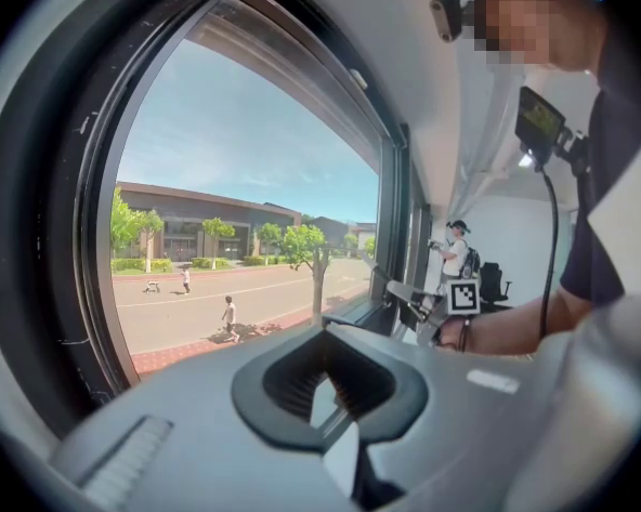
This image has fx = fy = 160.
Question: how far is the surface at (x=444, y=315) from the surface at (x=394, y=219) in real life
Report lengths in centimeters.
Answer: About 45.2 centimeters.

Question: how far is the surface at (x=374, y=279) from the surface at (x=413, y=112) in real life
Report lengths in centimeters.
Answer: About 74.2 centimeters.

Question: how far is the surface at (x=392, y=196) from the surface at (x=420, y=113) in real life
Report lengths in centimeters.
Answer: About 39.7 centimeters.

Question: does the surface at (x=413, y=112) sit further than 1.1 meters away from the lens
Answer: No.

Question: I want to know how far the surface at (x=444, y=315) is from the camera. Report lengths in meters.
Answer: About 0.258 meters.

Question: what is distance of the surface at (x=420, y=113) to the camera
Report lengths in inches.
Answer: About 18.8 inches.

